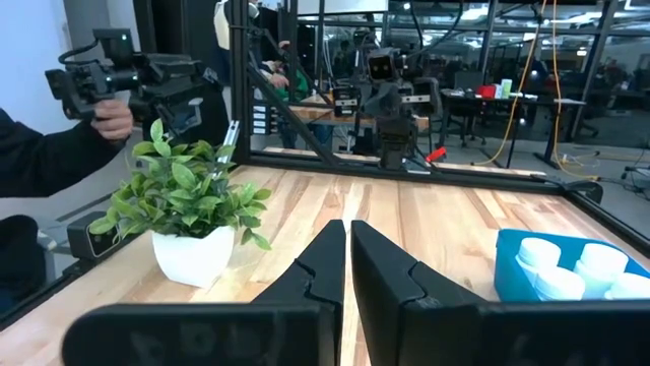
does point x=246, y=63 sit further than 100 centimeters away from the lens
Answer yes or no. No
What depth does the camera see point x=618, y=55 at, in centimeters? It's 343.1 centimeters away.
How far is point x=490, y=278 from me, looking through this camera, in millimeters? Depth: 416 millimeters.
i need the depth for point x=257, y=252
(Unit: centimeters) Roughly 44.7 centimeters.
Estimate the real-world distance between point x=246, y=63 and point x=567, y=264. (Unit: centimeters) Around 66.6 centimeters, point to point.
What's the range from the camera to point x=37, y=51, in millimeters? The depth is 2751 millimeters.
